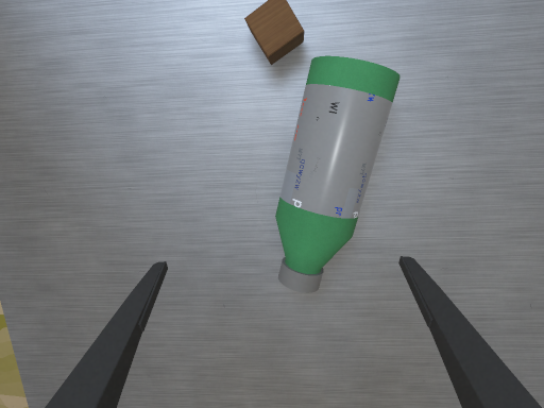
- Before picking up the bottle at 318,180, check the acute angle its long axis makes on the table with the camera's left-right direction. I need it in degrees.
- ~78 degrees.
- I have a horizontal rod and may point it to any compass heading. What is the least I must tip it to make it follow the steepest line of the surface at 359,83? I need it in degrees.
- ~2 degrees.
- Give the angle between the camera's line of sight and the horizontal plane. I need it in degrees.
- ~76 degrees.
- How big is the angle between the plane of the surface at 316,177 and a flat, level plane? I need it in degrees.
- ~19 degrees.
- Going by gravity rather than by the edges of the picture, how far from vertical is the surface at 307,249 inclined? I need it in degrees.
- ~63 degrees.
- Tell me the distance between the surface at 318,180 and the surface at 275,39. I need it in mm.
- ~89 millimeters.
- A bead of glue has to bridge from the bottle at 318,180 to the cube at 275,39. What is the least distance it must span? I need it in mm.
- ~16 millimeters.
